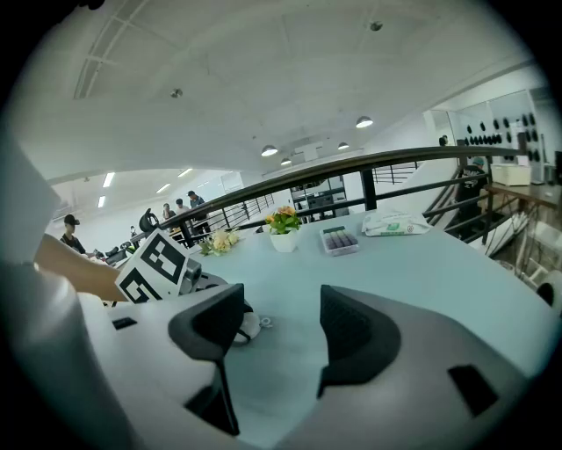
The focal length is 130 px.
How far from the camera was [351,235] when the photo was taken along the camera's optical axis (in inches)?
13.47

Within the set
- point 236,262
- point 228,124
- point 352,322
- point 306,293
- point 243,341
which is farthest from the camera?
point 228,124

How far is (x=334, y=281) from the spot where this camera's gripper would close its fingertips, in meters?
0.189

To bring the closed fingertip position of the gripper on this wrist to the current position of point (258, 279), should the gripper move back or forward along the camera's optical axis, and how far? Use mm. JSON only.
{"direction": "forward", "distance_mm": 210}

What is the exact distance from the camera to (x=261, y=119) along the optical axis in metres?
3.422

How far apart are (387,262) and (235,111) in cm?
408.0

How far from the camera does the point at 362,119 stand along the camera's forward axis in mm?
2805

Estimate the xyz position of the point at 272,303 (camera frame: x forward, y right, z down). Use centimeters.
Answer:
(23.2, -1.8, 15.7)

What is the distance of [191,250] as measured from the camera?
72.3 centimetres

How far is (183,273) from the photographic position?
139 mm

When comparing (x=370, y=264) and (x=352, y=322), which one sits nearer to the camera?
(x=352, y=322)

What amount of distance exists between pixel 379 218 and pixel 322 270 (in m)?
0.245

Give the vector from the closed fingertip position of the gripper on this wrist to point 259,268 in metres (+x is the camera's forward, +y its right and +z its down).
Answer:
(0.262, -0.058, 0.081)

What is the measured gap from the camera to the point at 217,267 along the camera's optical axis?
1.433 feet

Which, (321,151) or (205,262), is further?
(321,151)

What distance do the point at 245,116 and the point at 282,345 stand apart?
435.2 centimetres

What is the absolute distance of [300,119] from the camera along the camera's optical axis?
3775mm

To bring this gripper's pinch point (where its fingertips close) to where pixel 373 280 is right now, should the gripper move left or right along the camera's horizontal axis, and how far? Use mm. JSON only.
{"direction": "right", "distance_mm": 180}

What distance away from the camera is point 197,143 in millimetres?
2789

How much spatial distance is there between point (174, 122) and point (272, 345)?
11.441 feet

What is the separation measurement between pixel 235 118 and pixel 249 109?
0.444 meters

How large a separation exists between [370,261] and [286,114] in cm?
471.7

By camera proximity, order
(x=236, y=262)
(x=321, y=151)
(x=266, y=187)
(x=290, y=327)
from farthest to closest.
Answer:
(x=321, y=151), (x=266, y=187), (x=236, y=262), (x=290, y=327)

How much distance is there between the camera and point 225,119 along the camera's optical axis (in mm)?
2792

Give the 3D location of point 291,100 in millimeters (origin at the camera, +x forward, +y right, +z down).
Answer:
(2956, 259, -3429)

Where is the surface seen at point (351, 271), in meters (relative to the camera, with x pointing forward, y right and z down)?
(0.255, 0.149, 0.104)
